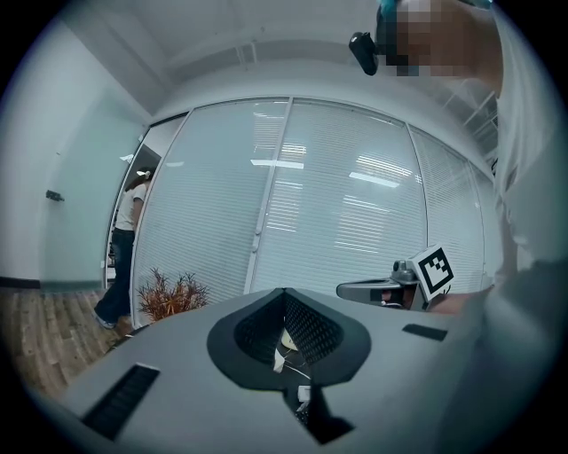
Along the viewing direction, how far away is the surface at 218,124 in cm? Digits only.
93.9

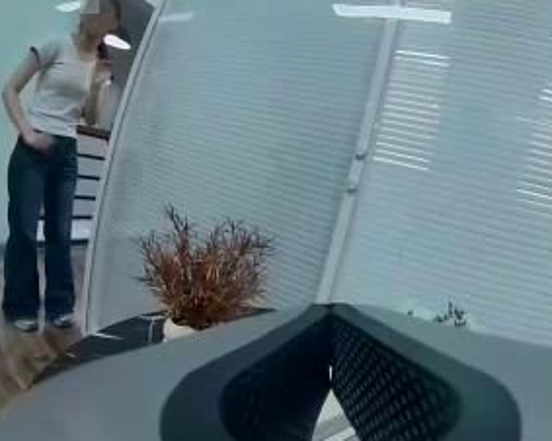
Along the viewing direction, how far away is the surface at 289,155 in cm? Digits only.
87.2

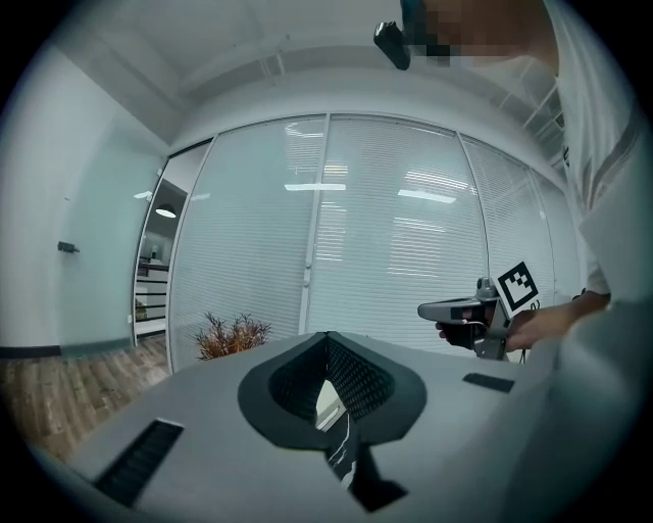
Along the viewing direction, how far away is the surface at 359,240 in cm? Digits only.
79.2

